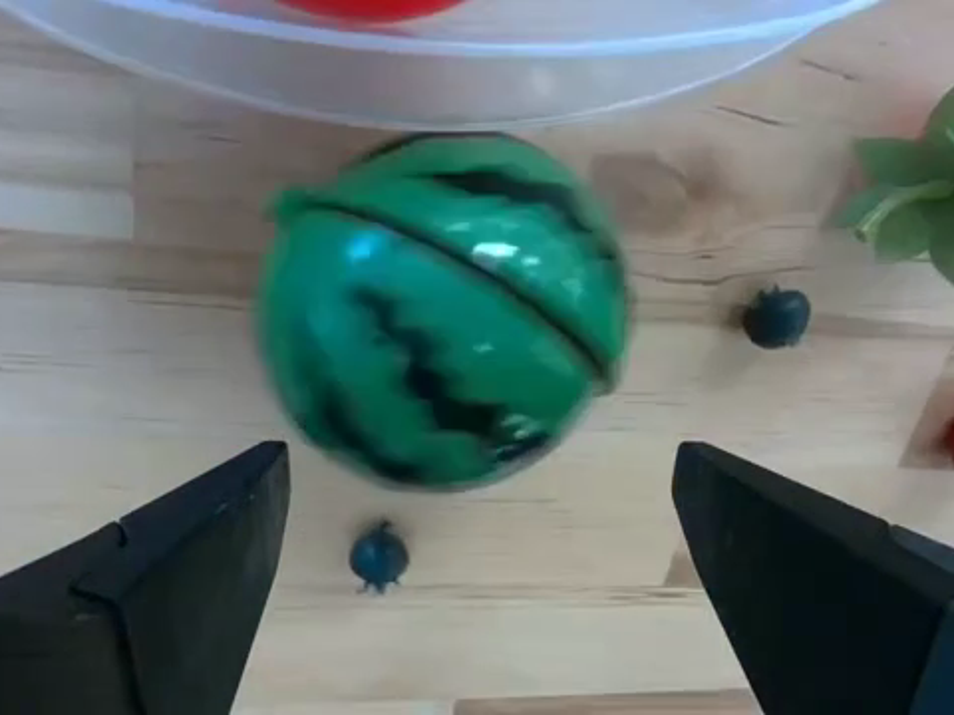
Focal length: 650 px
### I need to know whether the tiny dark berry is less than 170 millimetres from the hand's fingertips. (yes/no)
Yes

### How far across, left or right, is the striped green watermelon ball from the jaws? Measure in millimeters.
9 millimetres left, approximately.

